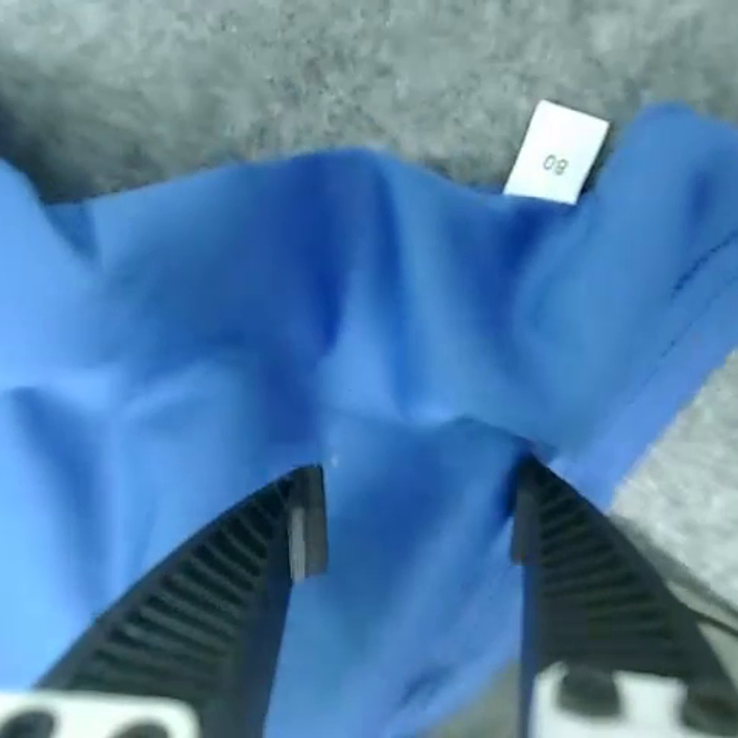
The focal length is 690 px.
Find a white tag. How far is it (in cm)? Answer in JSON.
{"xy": [554, 154], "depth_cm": 12.7}
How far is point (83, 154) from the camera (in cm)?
12.9
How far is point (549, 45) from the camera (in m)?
0.120
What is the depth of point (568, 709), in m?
0.073
